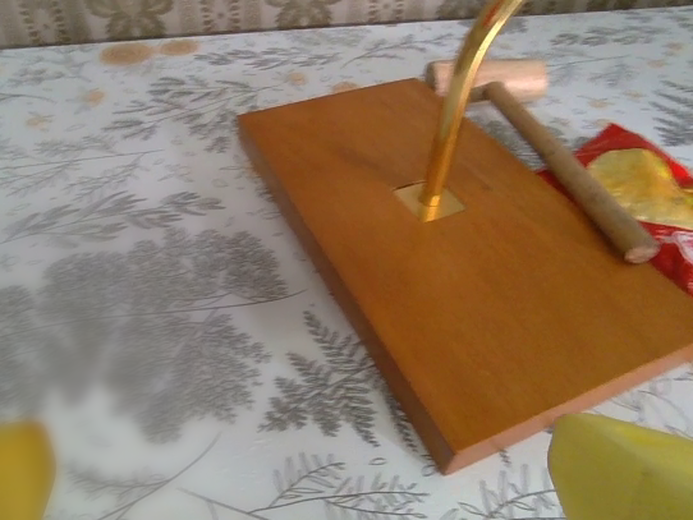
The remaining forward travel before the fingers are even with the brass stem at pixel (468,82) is 12.6 cm.
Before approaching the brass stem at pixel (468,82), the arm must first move 6.4 cm to the right and 5.1 cm up.
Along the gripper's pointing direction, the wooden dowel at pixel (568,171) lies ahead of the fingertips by 16.0 cm.
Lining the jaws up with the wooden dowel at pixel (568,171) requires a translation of 12.9 cm to the right and 0.8 cm up.
